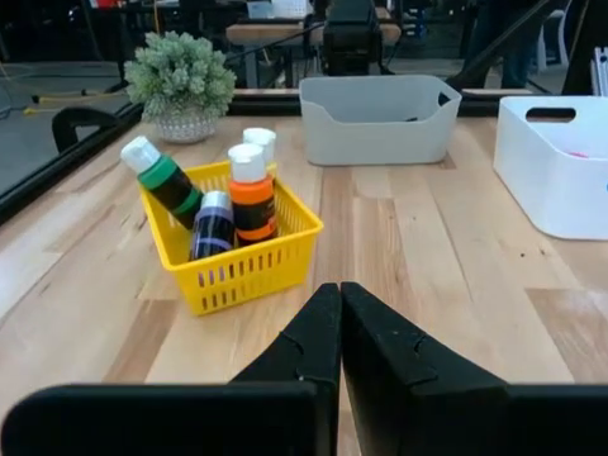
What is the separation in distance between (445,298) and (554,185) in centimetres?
15.0

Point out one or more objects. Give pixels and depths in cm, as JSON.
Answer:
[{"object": "spiky green plant", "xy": [180, 76], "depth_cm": 52.0}, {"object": "green bottle", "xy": [161, 175], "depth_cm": 34.3}, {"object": "purple bottle", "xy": [212, 226], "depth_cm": 32.0}, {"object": "orange bottle", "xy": [251, 199], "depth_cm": 30.6}]

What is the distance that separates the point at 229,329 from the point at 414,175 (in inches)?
12.26

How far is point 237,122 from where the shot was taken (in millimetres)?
693

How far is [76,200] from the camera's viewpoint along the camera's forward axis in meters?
0.463

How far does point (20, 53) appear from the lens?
4962 millimetres

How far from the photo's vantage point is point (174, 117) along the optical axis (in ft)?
1.820

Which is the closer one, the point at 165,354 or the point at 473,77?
the point at 165,354

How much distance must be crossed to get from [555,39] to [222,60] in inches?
118.85

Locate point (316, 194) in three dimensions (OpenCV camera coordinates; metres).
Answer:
(0.014, -0.038, 0.461)

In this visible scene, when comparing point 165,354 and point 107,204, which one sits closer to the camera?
point 165,354

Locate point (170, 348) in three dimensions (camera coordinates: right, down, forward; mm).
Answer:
(-90, 81, 275)

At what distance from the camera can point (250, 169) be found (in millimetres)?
297

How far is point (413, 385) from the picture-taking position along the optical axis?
0.058m

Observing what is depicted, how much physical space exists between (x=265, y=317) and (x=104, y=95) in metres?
4.482

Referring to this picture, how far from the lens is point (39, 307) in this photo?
313mm

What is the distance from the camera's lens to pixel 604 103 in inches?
18.43

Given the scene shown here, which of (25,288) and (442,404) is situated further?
(25,288)
